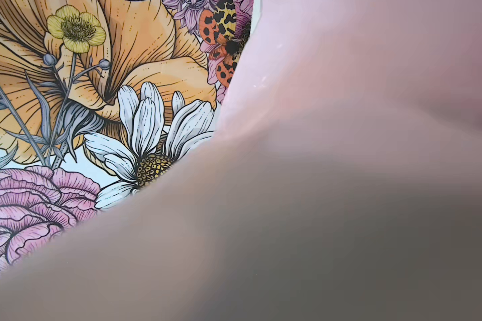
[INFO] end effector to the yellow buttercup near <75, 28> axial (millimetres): 309
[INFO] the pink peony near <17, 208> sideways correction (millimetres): left by 367
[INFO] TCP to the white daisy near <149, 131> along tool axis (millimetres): 315
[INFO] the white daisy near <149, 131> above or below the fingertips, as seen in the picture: above
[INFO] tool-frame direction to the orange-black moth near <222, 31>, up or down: up
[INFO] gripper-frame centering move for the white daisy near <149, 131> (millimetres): left by 198 and down by 67
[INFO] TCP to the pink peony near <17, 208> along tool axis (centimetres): 20.9
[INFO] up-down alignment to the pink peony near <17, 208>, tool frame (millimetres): down by 139
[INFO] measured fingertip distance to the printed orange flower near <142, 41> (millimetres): 403
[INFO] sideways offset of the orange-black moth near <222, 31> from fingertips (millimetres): left by 71
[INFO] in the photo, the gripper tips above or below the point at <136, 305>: above
